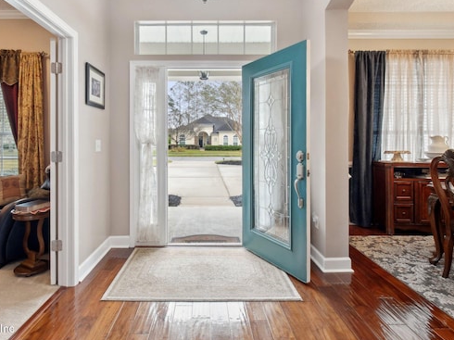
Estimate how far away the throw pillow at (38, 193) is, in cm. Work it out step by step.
Edge pixels: (27, 192), (50, 193)
True span ~ 25.8 cm
Span in the image = sqrt((50 - 27)**2 + (193 - 192)**2) = 23 px
Focal length ~ 280 px
Depth = focal length * true span / span in the image = 280 * 25.8 / 23 = 314.1 cm
